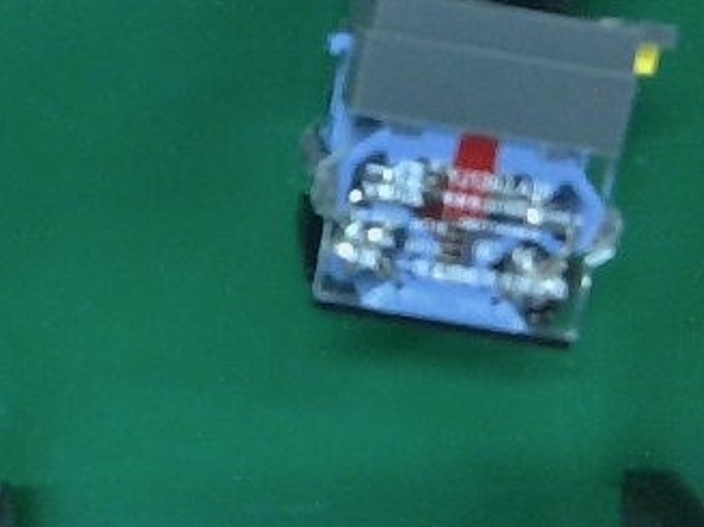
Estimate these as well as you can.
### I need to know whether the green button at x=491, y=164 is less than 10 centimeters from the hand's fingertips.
Yes.

